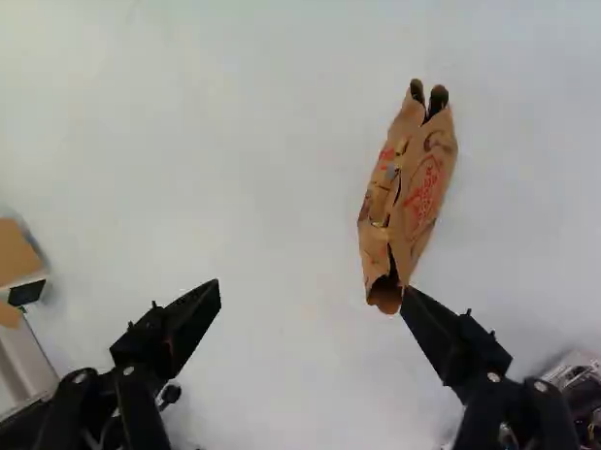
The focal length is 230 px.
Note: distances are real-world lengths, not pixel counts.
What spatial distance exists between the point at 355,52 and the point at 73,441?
0.86 meters

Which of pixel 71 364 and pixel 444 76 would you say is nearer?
pixel 444 76

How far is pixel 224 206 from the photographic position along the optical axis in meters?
0.89

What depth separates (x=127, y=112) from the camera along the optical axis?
1.00m

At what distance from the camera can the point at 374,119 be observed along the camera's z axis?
679 millimetres

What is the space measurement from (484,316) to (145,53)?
1504 mm

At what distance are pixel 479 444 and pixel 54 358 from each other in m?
2.37

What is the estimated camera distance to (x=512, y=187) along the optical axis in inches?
22.81

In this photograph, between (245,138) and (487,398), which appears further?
(245,138)

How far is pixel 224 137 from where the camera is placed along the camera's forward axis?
0.86 metres

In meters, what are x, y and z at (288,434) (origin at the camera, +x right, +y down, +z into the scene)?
(-0.051, 0.880, 0.913)

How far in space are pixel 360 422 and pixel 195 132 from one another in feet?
4.07

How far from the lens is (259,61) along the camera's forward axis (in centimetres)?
78.0

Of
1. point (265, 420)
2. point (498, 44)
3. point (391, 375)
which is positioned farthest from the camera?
point (265, 420)

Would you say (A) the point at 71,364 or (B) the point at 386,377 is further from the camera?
(A) the point at 71,364

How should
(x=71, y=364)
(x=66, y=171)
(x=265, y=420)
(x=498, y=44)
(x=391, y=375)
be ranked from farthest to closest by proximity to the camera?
(x=71, y=364) → (x=66, y=171) → (x=265, y=420) → (x=391, y=375) → (x=498, y=44)

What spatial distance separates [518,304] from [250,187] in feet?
2.95

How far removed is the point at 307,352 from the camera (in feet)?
2.76

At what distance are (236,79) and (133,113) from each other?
0.51 m

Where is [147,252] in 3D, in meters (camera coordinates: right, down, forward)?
(-0.699, 0.127, 1.066)

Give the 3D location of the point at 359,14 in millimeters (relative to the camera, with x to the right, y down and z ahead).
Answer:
(166, -594, 662)

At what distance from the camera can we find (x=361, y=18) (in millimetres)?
662

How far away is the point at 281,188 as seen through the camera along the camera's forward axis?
80.4cm
